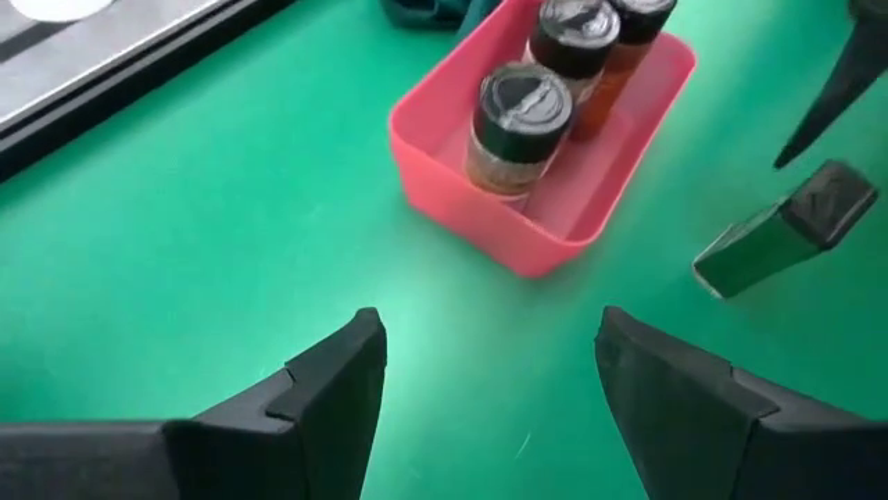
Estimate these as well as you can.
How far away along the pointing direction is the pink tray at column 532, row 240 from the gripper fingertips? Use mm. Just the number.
127
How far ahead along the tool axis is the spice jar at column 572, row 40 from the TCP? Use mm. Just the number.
149
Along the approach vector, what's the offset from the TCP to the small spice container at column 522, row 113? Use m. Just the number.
0.112
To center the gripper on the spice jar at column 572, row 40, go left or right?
right
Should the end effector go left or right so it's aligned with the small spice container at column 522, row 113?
right
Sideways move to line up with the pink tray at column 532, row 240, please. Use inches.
right 1.3
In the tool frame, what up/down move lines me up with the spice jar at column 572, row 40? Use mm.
up 79
